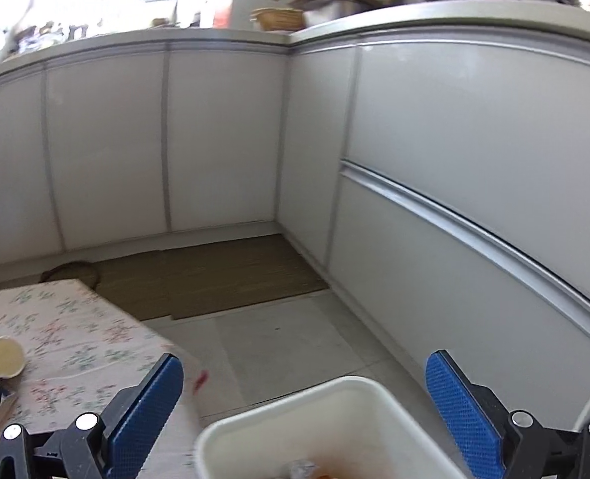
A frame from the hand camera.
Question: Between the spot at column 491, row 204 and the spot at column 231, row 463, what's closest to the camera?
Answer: the spot at column 231, row 463

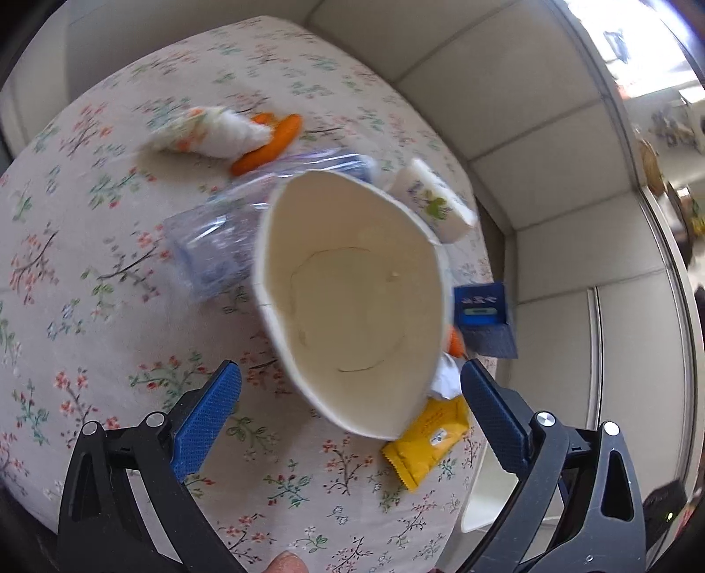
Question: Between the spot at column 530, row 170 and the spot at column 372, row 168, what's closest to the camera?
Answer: the spot at column 372, row 168

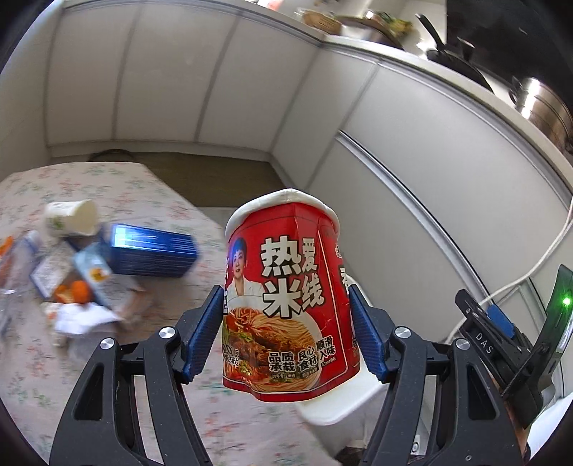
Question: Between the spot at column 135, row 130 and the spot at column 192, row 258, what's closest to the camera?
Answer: the spot at column 192, row 258

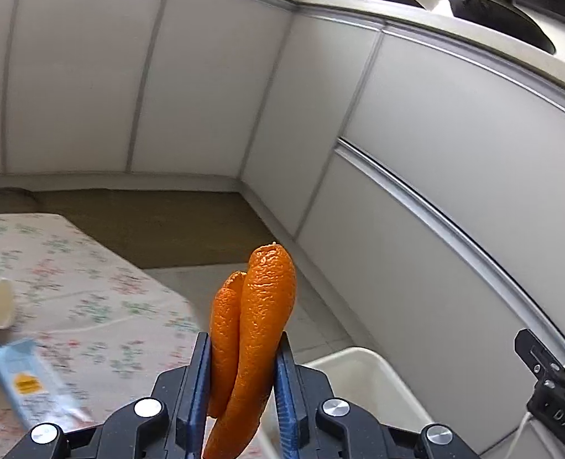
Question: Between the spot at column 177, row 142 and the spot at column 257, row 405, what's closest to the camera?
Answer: the spot at column 257, row 405

